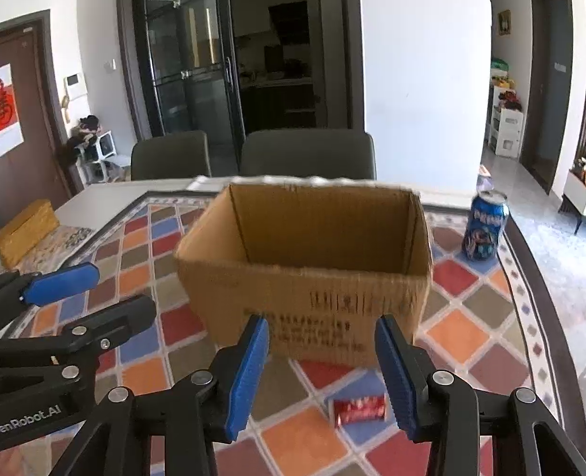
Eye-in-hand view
Please tell me the depth of the red wrapped snack located at 359,409 as seen from the camera. Reply in plain English. Somewhere near 242 millimetres.
Depth ordering question: the spot at pixel 540,347 in front of the spot at pixel 396,17 relative to the camera? yes
Does the gap between the lens and the spot at pixel 532,303 exceed 100 millimetres? yes
Can you measure the spot at pixel 101,227 to the blue can located at 486,227? Reply in plain English. Approximately 869 millimetres.
the depth at the blue can located at 486,227? Reply in plain English. 366 millimetres.
Could you estimate how far the spot at pixel 364,440 is from the camera? Reply in plain English. The camera is 229 millimetres from the spot at pixel 364,440.
Along the viewing direction, how far away is the cardboard box located at 308,276? Reply in plain English. The depth is 222 millimetres.
I'd like to know the distance between the spot at pixel 364,440 and the cardboard box located at 308,276. Reply in plain English. Looks like 175 millimetres.
